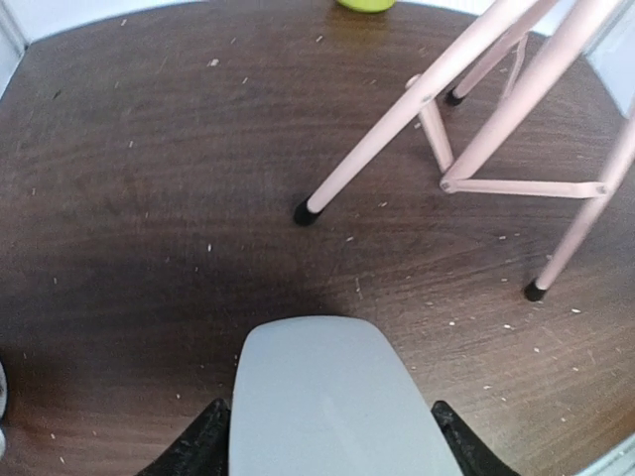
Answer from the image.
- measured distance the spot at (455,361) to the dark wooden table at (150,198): 313 mm.
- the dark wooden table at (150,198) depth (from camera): 281 mm.
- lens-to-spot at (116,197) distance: 277 mm.
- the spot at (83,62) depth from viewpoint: 334 mm.
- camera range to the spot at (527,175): 345 mm.
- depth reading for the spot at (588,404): 261 mm.
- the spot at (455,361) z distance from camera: 265 mm.
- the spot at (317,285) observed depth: 274 mm.
